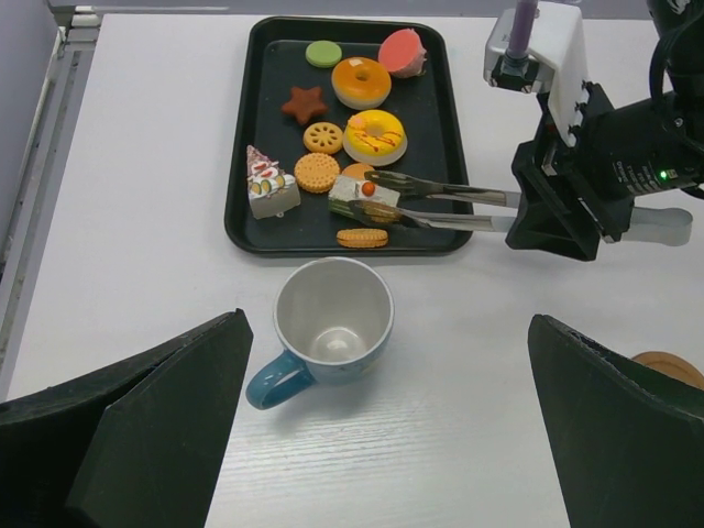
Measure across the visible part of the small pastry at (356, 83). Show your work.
Actual size ~ 6.6 cm
Endpoints: (332, 83), (391, 83)
Size in the image = 391 - 332 = 59 px
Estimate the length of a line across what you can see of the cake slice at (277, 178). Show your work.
Actual size ~ 4.3 cm
Endpoints: (248, 182), (294, 177)
Size in the image = sqrt((294 - 248)**2 + (182 - 177)**2) = 46 px
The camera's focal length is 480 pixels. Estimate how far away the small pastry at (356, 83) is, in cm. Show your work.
Distance from the camera = focal length * actual size / size in the image = 480 * 6.6 / 59 = 53.7 cm
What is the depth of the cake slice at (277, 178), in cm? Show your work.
Distance from the camera = focal length * actual size / size in the image = 480 * 4.3 / 46 = 44.9 cm
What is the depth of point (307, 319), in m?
0.38
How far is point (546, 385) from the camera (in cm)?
13.1
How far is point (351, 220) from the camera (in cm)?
48.2
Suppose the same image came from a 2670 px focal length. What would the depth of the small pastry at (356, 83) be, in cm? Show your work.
Distance from the camera = focal length * actual size / size in the image = 2670 * 6.6 / 59 = 298.7 cm
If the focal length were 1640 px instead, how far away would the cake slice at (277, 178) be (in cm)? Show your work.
Distance from the camera = focal length * actual size / size in the image = 1640 * 4.3 / 46 = 153.3 cm
